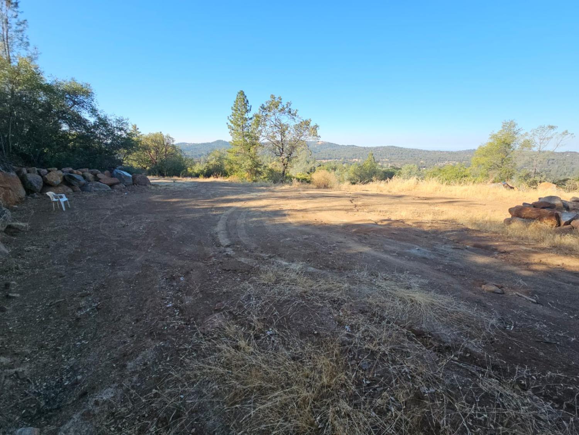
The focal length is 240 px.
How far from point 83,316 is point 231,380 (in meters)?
1.90

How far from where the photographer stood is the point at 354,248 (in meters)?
4.39

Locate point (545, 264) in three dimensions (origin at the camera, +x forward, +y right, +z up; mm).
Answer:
(3729, 3951, -728)

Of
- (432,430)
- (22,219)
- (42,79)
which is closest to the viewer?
(432,430)

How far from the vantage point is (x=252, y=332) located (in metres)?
2.22

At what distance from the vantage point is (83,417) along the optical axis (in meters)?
1.54

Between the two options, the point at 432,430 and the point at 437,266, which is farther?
the point at 437,266

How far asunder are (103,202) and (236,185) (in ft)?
26.4

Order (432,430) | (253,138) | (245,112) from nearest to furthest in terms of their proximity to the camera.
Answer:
(432,430) → (253,138) → (245,112)

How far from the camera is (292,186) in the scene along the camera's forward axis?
15242 millimetres

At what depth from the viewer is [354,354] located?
1.96m

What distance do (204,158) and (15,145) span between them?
32077mm

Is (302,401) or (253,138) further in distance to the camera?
(253,138)

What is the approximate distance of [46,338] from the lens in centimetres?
222

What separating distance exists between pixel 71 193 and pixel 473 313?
41.3 feet

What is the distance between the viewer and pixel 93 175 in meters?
10.9

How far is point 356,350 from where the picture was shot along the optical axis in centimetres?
200

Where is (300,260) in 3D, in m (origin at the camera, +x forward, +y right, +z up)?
(3.90, 0.18, -0.69)

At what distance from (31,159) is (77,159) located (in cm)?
158

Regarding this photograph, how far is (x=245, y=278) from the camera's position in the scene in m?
3.30

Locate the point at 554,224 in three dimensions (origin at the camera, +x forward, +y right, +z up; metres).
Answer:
(5.36, 5.87, -0.15)

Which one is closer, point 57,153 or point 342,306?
point 342,306

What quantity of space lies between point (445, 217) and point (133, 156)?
36.0 m
